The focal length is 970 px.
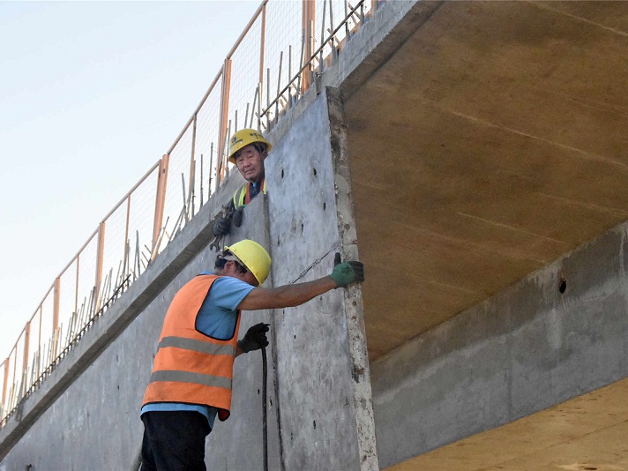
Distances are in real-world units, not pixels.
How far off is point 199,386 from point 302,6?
3.79 m

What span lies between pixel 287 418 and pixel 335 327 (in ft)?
3.13

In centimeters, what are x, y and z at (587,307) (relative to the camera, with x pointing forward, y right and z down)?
(915, 258, 68)

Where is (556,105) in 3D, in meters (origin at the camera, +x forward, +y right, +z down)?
(7.64, 1.91, -1.02)

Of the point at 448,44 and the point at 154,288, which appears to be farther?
the point at 154,288

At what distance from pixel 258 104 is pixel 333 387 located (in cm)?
384

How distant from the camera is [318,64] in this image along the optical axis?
26.5ft

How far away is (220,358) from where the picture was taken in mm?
6695

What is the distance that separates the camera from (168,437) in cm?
645

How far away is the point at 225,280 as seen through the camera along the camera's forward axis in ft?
21.9

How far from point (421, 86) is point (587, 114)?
1402 mm

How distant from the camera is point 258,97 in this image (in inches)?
377

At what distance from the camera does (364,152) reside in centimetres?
818

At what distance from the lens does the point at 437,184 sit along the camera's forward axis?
28.2 feet

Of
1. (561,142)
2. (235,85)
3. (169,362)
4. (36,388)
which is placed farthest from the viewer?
(36,388)

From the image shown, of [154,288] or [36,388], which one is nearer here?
[154,288]

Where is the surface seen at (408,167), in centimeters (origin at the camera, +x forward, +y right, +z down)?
(837, 82, -59)

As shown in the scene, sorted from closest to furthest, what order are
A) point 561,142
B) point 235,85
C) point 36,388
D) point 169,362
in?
1. point 169,362
2. point 561,142
3. point 235,85
4. point 36,388

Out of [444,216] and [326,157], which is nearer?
[326,157]

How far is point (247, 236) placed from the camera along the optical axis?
843 cm

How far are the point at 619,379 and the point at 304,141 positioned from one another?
371 cm

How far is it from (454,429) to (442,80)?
4790 millimetres

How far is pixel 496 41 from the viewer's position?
6.99m
